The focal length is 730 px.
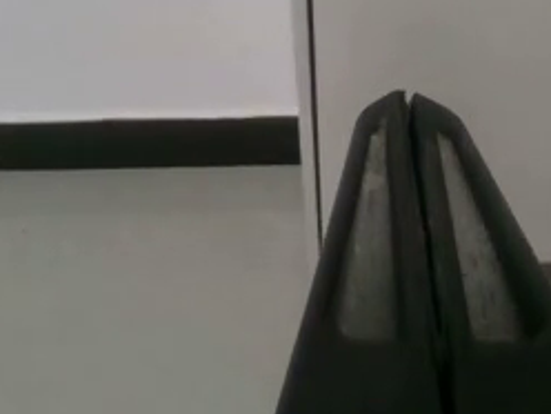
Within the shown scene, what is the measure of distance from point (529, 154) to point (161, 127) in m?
0.439

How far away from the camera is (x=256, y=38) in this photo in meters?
0.713

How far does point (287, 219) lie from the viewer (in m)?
0.773

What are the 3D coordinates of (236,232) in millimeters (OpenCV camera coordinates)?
(-39, 25, 766)

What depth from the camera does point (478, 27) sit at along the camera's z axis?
393 millimetres

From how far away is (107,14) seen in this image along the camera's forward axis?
70.0 cm

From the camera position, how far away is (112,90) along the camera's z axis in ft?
2.508

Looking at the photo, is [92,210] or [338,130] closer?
[338,130]

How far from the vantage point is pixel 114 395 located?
65.7cm

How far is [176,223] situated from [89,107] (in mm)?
152

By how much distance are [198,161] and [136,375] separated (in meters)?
0.254

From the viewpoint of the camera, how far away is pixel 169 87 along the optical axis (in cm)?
76.0

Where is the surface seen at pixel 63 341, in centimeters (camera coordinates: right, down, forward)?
(-19.1, 12.1, 69.6)

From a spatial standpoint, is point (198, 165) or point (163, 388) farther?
point (198, 165)

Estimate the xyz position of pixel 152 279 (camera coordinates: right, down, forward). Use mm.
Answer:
(-119, 69, 736)

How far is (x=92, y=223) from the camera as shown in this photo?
0.787 metres

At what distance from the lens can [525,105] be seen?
1.428ft

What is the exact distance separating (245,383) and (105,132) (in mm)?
316

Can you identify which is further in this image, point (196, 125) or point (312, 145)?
point (196, 125)

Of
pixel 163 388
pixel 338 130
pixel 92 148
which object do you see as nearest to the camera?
pixel 338 130

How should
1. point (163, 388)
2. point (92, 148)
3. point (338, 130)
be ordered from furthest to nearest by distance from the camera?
point (92, 148) > point (163, 388) > point (338, 130)

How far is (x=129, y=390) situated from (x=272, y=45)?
0.344 meters

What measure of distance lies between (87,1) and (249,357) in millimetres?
361
